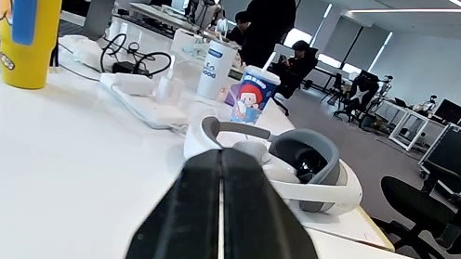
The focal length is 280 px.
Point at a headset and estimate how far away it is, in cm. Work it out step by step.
Pixel: (313, 183)
Edge pixels: (199, 121), (362, 194)
Size in the image = √((362 − 199)² + (194 − 121)²) = 179 px
Physical size ≈ 27.9 cm
Distance = focal length × physical size / size in the image = 280 × 27.9 / 179 = 43.6 cm
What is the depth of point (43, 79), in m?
0.508
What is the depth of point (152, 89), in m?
0.600
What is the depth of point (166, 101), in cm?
59.9
